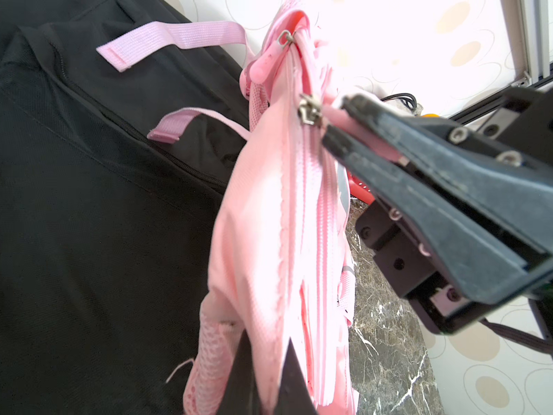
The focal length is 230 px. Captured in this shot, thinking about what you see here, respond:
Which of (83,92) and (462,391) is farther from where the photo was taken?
(462,391)

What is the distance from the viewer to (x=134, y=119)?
0.21 m

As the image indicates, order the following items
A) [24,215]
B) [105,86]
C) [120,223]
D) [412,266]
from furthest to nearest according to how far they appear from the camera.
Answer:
[105,86], [120,223], [24,215], [412,266]

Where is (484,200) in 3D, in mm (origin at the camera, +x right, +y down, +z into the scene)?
(58, -2, 68)

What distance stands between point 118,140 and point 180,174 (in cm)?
5.7

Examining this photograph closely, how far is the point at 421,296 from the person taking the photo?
0.11 meters

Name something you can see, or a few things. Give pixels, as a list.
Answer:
- zip track (325, 222)
- zip slider (309, 111)

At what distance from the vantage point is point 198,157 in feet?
0.81

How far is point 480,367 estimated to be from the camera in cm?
60.8

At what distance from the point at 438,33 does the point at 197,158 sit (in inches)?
23.08

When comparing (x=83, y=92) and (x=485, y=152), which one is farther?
(x=83, y=92)

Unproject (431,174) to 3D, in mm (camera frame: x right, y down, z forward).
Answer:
(44, -9, 68)

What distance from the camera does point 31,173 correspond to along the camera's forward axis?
0.14 meters

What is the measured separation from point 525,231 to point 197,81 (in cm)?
30.8

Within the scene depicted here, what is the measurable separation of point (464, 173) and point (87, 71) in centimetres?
26.3

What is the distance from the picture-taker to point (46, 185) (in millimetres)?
148

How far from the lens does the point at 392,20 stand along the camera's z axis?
47.9 cm

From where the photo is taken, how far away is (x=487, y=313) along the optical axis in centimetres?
8.6
